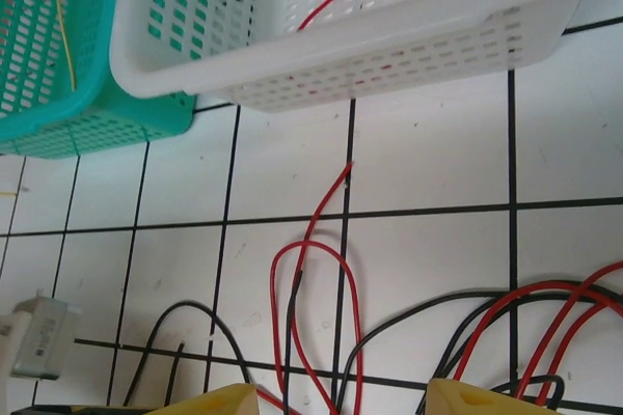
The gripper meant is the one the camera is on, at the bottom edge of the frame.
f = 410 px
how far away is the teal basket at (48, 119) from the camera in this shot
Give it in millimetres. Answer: 255 mm
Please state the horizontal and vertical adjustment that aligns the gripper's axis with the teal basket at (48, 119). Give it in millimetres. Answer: left 180 mm; up 34 mm
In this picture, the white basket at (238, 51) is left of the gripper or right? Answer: left
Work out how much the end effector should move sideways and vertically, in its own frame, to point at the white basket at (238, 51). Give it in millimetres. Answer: left 45 mm; up 72 mm
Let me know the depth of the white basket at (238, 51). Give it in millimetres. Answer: 188 mm
